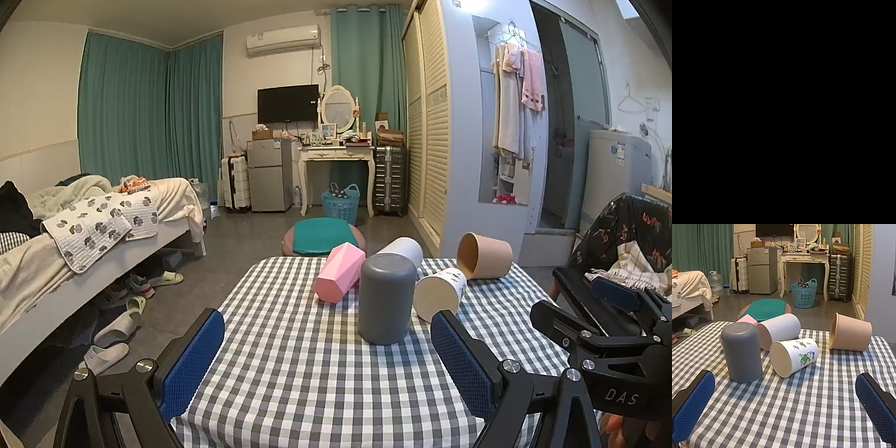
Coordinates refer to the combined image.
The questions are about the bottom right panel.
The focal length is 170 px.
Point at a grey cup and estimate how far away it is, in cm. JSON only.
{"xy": [742, 355], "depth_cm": 27.8}
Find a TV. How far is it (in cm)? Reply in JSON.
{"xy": [775, 224], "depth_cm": 259.3}
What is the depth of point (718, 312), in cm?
212.6
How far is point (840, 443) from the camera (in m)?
0.178
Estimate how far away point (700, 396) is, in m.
0.084
